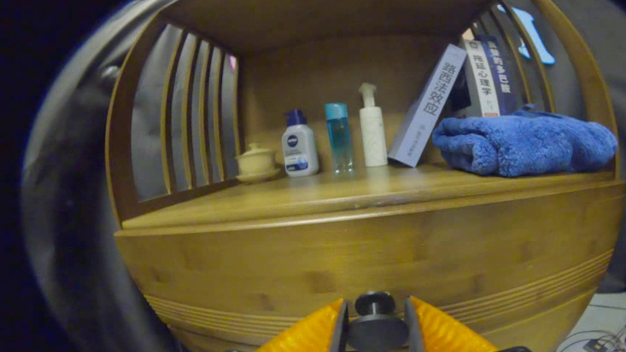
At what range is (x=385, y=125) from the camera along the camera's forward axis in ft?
1.646

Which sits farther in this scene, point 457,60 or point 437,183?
point 457,60

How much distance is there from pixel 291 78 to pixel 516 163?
520mm

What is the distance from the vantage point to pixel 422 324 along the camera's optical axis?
0.288 ft

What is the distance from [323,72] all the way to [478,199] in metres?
0.494

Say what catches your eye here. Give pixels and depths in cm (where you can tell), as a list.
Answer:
- clear blue bottle (339, 136)
- books (489, 76): 28.4 cm
- folded blue towel (525, 144): 14.2 cm
- countertop (313, 196)
- white pump bottle (372, 127): 45.4 cm
- saucer (257, 176): 46.4 cm

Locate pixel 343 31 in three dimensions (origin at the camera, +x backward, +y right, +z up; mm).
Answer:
(-473, 40, 401)

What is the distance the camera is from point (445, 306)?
0.437ft

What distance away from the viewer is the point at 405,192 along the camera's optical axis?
0.153 m

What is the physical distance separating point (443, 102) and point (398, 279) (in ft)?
1.007

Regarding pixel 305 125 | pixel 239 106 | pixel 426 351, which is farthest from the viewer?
pixel 239 106

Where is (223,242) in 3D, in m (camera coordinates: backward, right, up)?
(-0.172, -0.073, -0.055)

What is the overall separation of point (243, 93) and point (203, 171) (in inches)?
10.79

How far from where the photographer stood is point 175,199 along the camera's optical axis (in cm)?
32.1

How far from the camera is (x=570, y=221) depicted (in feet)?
0.359

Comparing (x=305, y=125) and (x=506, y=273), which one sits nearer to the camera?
(x=506, y=273)

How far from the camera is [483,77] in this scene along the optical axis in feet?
0.945

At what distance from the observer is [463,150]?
199 millimetres
